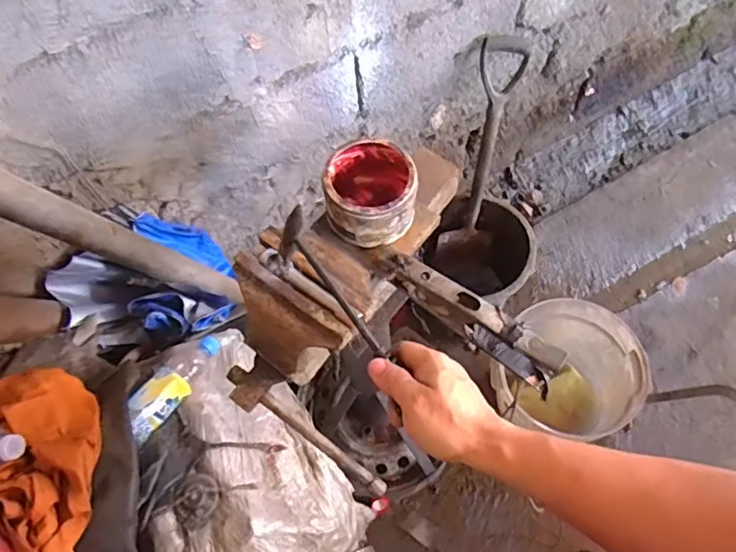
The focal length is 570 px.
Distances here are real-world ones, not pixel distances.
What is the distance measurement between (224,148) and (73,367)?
1.606 feet

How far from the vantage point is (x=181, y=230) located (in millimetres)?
1222

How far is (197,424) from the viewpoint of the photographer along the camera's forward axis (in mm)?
955

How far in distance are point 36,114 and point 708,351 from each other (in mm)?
1660

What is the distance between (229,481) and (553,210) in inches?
52.36

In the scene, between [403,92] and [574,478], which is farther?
[403,92]

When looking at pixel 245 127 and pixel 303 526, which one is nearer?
pixel 303 526

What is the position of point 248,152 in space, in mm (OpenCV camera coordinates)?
(-246, -255, 1192)

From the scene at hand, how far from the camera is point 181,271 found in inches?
43.44

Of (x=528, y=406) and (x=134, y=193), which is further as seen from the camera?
(x=528, y=406)

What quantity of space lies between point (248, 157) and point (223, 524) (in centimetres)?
70.8

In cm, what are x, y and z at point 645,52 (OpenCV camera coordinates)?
(88.1, -70.9, 178.6)

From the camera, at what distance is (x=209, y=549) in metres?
0.857

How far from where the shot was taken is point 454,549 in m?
1.364

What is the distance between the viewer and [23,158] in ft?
3.028

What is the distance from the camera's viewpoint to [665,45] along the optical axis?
1821 millimetres

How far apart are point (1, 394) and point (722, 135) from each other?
2.072 m

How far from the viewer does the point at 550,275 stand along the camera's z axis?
1.667 meters

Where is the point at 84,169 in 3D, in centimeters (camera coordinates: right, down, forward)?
(-48.8, -18.5, 99.9)

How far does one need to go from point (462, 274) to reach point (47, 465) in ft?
4.041

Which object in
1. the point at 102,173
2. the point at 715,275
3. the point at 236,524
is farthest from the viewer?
the point at 715,275

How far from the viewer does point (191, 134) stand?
1070mm

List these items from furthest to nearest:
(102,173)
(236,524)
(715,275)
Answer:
1. (715,275)
2. (102,173)
3. (236,524)
